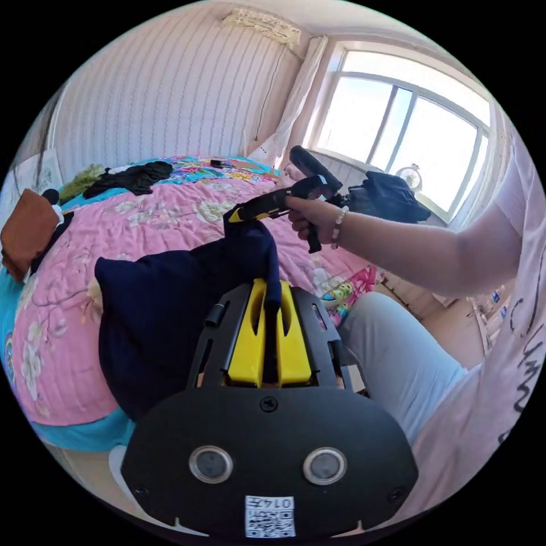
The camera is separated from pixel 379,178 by 61.0cm.
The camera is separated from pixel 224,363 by 6.2cm.
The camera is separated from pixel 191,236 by 46.6cm.
